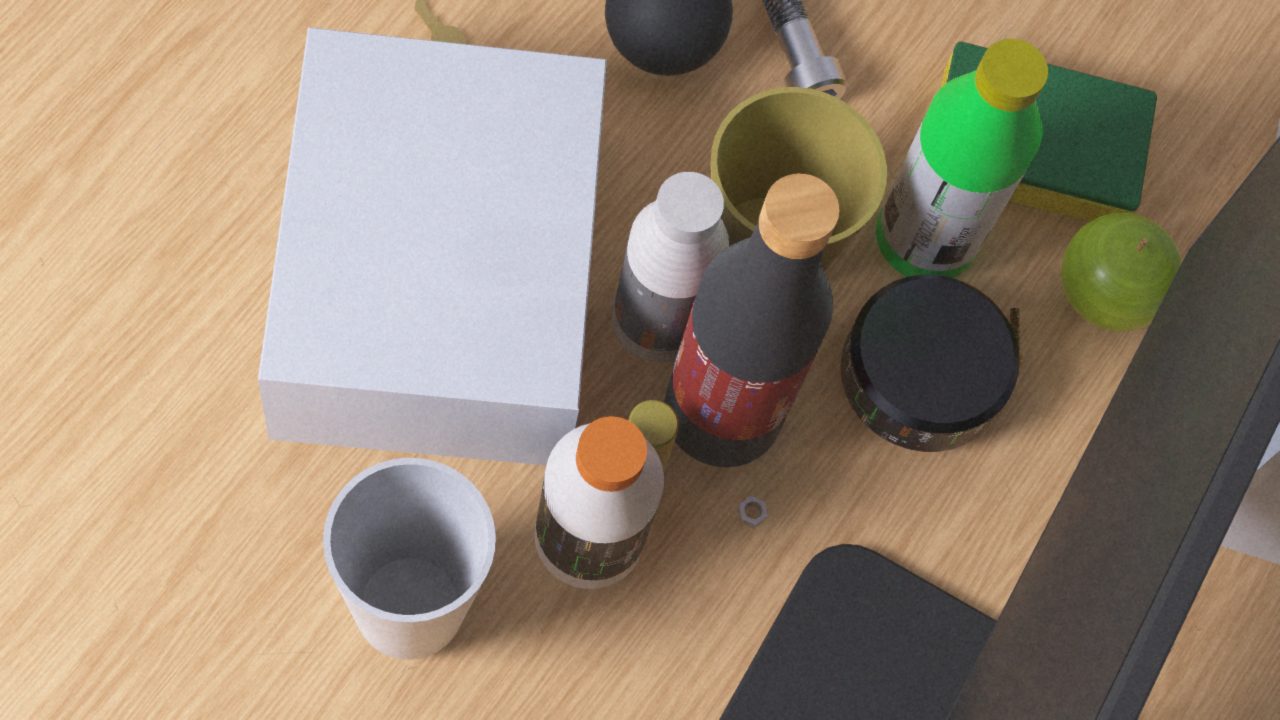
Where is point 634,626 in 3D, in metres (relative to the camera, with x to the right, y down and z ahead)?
(-0.003, 0.127, 1.021)

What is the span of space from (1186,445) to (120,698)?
1.753 feet

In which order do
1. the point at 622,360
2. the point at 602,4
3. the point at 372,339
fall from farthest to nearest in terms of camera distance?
1. the point at 602,4
2. the point at 622,360
3. the point at 372,339

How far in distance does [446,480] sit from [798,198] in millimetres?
204

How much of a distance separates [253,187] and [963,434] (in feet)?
1.240

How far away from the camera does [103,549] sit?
1.009 metres

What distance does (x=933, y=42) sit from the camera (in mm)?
1160

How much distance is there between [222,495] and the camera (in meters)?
1.025

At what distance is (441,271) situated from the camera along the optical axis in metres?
0.991

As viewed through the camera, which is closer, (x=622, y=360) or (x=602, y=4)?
(x=622, y=360)

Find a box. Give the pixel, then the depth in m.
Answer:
(434, 248), 0.995 m

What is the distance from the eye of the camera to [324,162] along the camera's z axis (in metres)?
1.006

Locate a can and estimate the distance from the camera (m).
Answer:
(929, 363), 1.050 m

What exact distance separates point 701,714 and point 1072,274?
0.952ft

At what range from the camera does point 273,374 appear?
0.964 m

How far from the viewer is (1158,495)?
0.665 meters

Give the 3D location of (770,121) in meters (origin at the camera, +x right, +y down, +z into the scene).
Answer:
(0.064, -0.117, 1.051)

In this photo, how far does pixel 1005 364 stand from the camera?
1.054m
